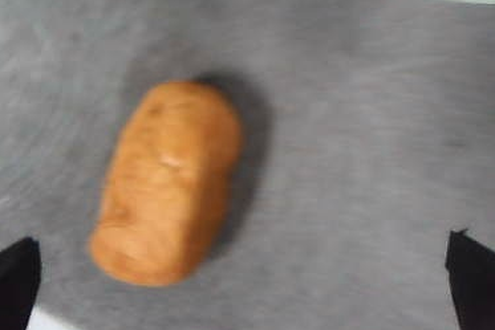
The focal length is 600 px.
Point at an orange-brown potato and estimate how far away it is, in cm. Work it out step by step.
Location: (166, 192)
Opposite edges: (141, 284), (196, 82)
Apparent size = √((196 - 141)² + (284 - 82)²) = 209 px
Real size ≈ 9.1 cm
Distance = focal length · real size / apparent size = 600 · 9.1 / 209 = 26.1 cm
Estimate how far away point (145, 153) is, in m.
0.252
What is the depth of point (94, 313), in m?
0.306
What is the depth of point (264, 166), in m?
0.282
